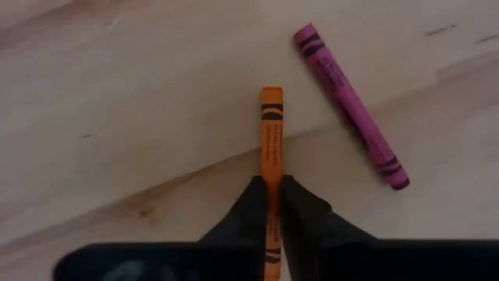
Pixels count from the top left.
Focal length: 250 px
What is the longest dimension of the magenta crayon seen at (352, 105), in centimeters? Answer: I'd guess 7.6 centimeters.
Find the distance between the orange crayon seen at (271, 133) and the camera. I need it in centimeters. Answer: It's 9.5 centimeters away.
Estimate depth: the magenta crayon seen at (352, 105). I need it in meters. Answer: Depth: 0.096 meters.
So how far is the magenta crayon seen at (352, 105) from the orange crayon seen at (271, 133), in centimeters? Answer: Around 3.3 centimeters, point to point.
